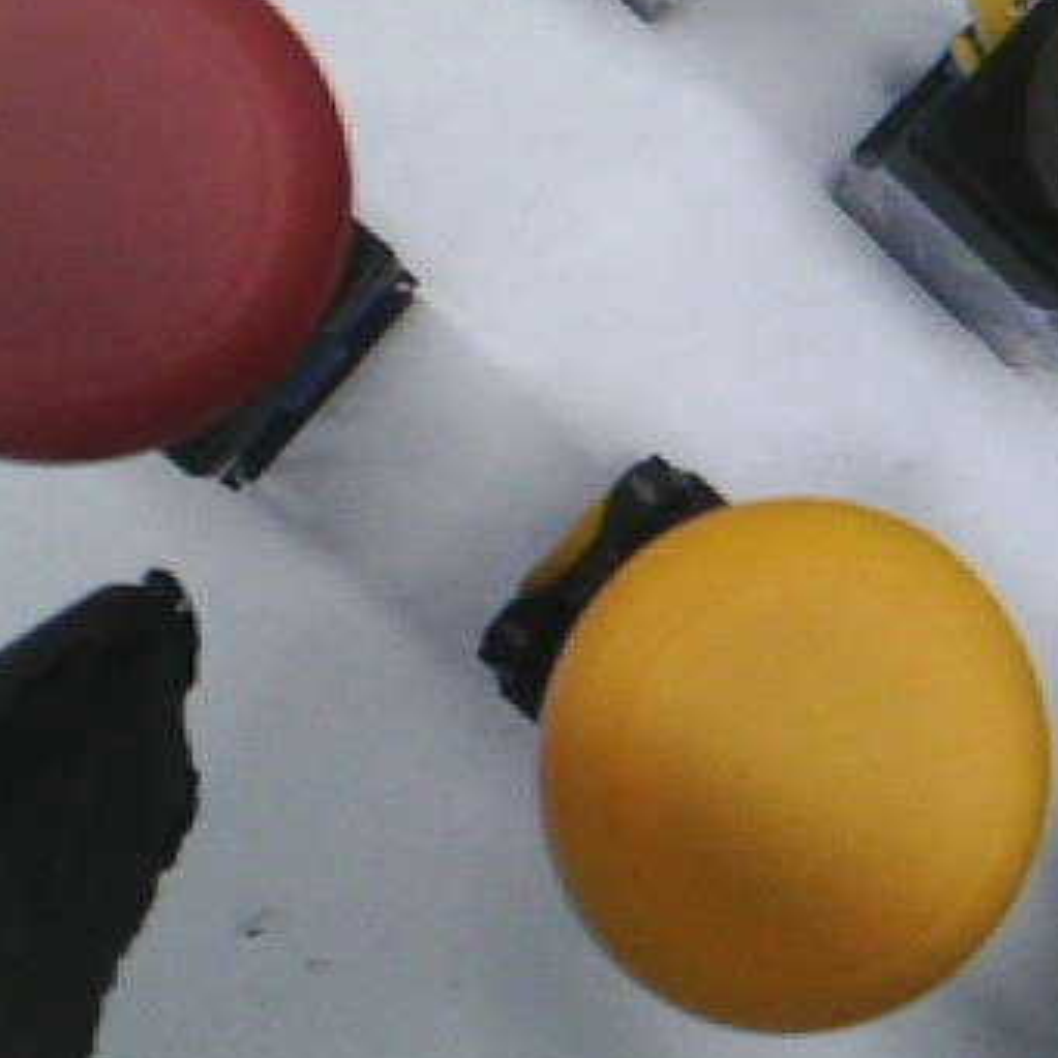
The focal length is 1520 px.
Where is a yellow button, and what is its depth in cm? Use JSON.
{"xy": [798, 733], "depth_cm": 11.0}
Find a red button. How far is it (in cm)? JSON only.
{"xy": [60, 190], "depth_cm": 10.4}
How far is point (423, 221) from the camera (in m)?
0.181
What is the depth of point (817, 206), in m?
0.190
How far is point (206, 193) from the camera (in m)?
0.105
